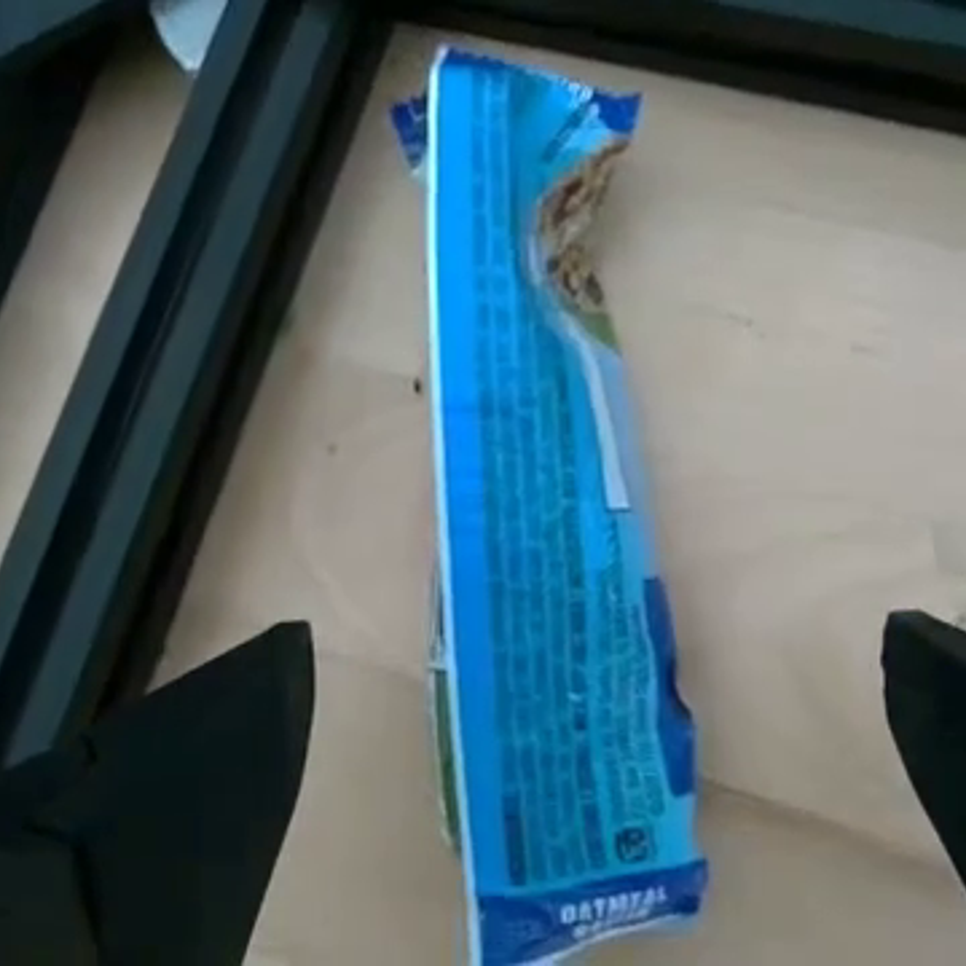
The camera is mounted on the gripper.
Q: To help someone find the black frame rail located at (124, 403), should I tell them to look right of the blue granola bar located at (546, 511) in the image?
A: no
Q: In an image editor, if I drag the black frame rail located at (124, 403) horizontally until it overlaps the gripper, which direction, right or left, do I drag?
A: right
